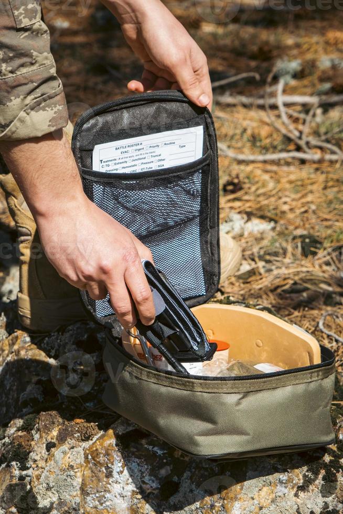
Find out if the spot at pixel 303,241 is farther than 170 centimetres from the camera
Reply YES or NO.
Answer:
NO
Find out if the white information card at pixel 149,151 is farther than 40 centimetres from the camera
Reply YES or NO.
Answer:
YES
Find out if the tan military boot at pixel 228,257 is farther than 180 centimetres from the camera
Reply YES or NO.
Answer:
NO
